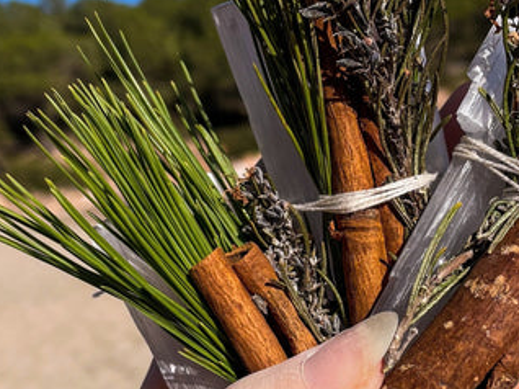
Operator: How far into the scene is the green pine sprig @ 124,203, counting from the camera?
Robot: 21.3cm
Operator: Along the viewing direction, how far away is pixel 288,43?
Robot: 20.4cm
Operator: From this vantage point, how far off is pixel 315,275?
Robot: 20.8cm
